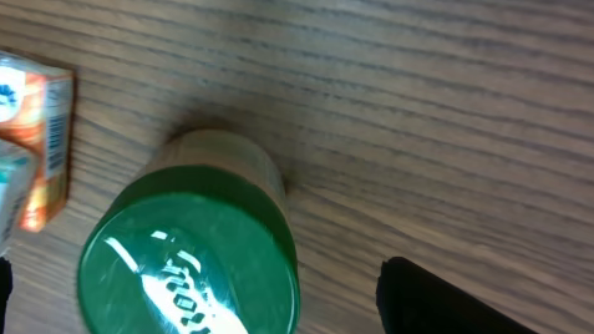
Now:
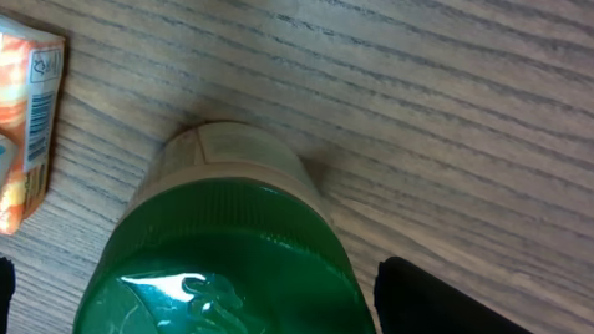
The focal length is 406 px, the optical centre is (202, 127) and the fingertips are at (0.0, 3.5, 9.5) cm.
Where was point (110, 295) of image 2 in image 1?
[100, 250]
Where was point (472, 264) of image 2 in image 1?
[436, 239]
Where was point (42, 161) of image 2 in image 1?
[61, 171]
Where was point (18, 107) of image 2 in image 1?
[38, 127]
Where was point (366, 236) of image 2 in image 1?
[337, 219]
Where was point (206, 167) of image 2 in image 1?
[175, 159]
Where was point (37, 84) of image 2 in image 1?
[52, 108]
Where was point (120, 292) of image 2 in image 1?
[106, 248]
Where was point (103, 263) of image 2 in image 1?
[96, 230]
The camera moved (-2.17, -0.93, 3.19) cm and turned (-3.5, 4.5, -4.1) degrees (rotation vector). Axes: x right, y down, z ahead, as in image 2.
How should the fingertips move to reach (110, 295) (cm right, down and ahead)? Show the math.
Match in image 1: (100, 250)
Lens distortion: small
Corrected for the turn = (100, 250) rotated by (3.5, -4.5, 4.1) degrees = (60, 217)
Disparity in y = 217 - 295 = -78 px
Pixels from centre = 217 - 127 = 90 px
Depth = (focal length * move down - pixels from centre * move ahead) / disparity = (406 * (-0.93) - 90 * 3.19) / (-78) = (-377.58 - 287.1) / (-78) = -664.68 / (-78) = 8.5 cm
Right of the camera = (x - centre x) * depth / focal length = (110 - 202) * 8.5 / 406 = -1.9 cm
Down from the camera = (y - centre y) * depth / focal length = (295 - 127) * 8.5 / 406 = 3.5 cm
From the fingertips = (right, down, depth) - fingertips = (-1.9, 3.5, 8.5) - (0.0, 3.5, 9.5) = (-1.9, 0.0, -1.0) cm
Between the fingers? yes
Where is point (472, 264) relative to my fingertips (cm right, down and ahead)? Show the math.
Match in image 1: (436, 239)
Lens distortion: small
Corrected for the turn = (436, 239) rotated by (3.5, -4.5, 4.1) degrees = (385, 223)
Disparity in x = 385 - 472 = -87 px
Pixels from centre = 385 - 202 = 183 px
Depth = (focal length * move right - pixels from centre * move ahead) / disparity = (406 * (-2.17) - 183 * 3.19) / (-87) = (-881.02 - 583.77) / (-87) = -1464.79 / (-87) = 16.8 cm
Right of the camera ~ 11.3 cm
Down from the camera ~ 5.8 cm
From the fingertips = (right, down, depth) - fingertips = (11.3, 5.8, 16.8) - (0.0, 3.5, 9.5) = (11.3, 2.3, 7.3) cm
Between the fingers? no
